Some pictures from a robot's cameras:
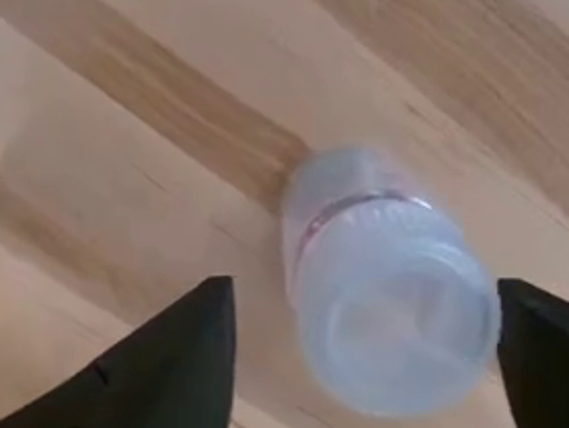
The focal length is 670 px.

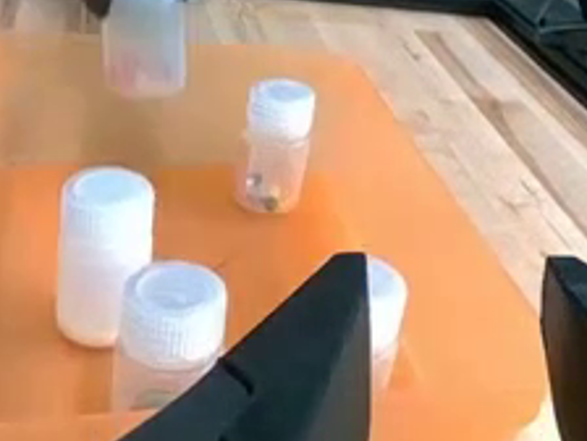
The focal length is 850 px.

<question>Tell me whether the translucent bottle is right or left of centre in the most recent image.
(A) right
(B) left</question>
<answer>B</answer>
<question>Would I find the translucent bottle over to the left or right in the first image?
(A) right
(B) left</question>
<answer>A</answer>
